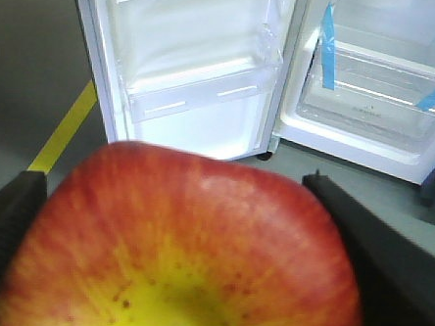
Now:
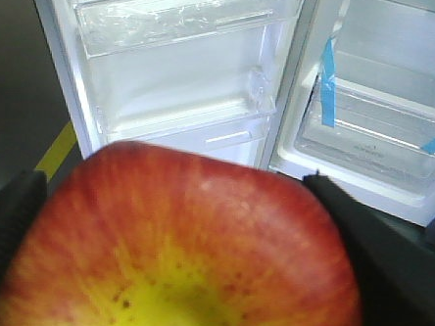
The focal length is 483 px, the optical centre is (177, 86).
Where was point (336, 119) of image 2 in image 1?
[336, 81]
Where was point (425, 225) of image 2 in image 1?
[420, 183]
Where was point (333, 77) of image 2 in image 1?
[333, 40]
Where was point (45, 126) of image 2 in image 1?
[57, 101]
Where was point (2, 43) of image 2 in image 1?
[11, 25]
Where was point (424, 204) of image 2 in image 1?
[419, 161]
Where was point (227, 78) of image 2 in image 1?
[237, 36]
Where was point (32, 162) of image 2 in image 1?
[47, 132]
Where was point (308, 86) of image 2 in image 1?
[309, 50]
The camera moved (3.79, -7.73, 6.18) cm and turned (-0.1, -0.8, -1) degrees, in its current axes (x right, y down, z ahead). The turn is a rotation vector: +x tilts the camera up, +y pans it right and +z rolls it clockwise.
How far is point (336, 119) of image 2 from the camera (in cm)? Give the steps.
In image 1: (336, 81)
Lens distortion: small
Without the rotation = (336, 81) rotated by (0.1, 0.8, 1) degrees = (344, 83)
Shift in y = 83 - 119 = -36 px
Pixels from centre = 83 - 86 = -3 px
Depth = (focal length * move down - pixels from centre * move ahead) / shift = (483 * (-7.73) - (-3) * 6.18) / (-36) = (-3733.59 - (-18.54)) / (-36) = -3715.05 / (-36) = 103.2 cm
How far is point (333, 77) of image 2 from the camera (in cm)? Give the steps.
In image 1: (333, 40)
Lens distortion: small
Without the rotation = (333, 40) rotated by (0.1, 0.8, 1) degrees = (341, 42)
Shift in y = 42 - 77 = -35 px
Pixels from centre = 42 - 86 = -44 px
Depth = (focal length * move down - pixels from centre * move ahead) / shift = (483 * (-7.73) - (-44) * 6.18) / (-35) = (-3733.59 - (-271.92)) / (-35) = -3461.67 / (-35) = 98.9 cm
